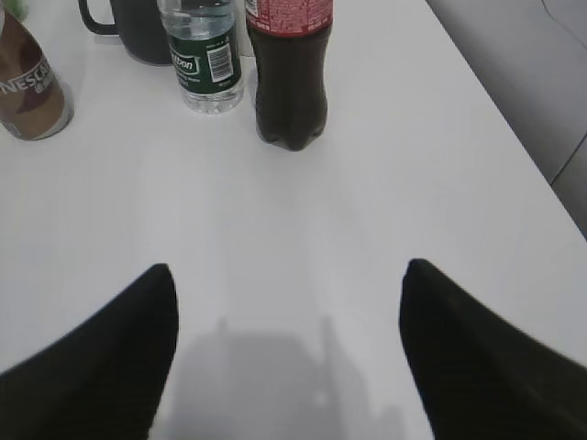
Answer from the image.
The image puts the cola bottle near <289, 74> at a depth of 0.307 m.
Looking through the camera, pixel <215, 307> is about 0.292 m away.
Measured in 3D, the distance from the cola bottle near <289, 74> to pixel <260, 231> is 0.112 m.
